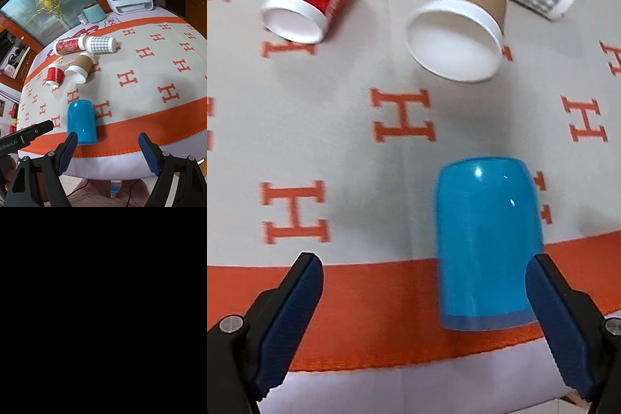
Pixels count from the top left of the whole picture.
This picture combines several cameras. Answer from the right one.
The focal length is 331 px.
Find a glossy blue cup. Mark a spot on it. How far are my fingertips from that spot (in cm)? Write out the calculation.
Where the fingertips would meet: pixel (419, 260), depth ≈ 13.1 cm
Glossy blue cup: pixel (487, 243), depth ≈ 18.8 cm
Forward = object depth - fingertip depth = 18.8 - 13.1 = 5.7 cm
Right of the fingertips ≈ 4.0 cm
Down from the fingertips ≈ 0.6 cm
Straight-line distance = sqrt(forward^2 + right^2 + down^2) = sqrt(5.7^2 + 4.0^2 + 0.6^2) = 7.0 cm
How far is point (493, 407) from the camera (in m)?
0.217
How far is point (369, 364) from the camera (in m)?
0.209
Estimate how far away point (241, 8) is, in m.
0.249
